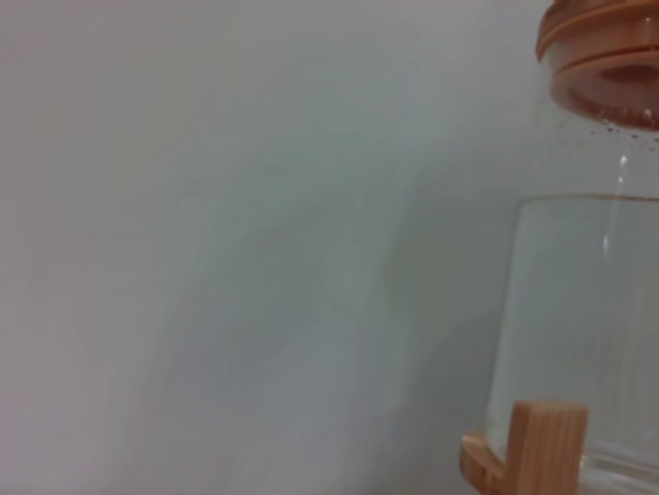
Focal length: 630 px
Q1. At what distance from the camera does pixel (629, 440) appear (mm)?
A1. 289 millimetres from the camera.

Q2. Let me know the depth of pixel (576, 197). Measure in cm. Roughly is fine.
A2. About 28 centimetres.

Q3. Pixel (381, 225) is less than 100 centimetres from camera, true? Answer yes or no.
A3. Yes

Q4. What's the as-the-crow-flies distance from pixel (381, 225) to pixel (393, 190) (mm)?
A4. Best guess: 25 millimetres.

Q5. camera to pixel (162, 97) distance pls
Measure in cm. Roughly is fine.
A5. Roughly 41 centimetres.

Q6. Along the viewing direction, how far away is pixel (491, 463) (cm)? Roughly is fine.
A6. Approximately 29 centimetres.

